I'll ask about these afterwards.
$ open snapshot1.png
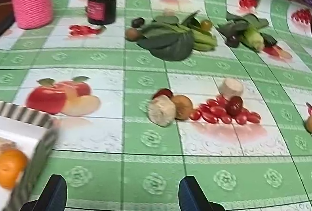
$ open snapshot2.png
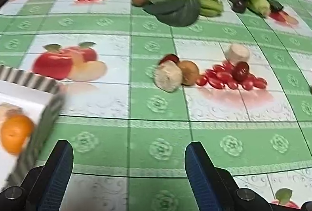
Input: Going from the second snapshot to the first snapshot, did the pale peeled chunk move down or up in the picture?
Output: down
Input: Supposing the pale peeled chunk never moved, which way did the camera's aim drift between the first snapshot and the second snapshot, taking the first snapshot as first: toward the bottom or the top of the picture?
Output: the bottom
